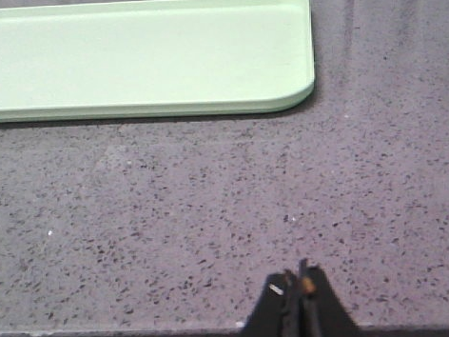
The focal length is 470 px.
left or right of the jaws: the tray @ 220,54
left
vertical offset of the tray @ 220,54 from the tool axis in the end effector's frame (centimeters)? Just the number. Use signs: + is down.
-3.0
Moving forward 13 cm along where it's aimed, does the hand stay short of the tray @ 220,54?
yes
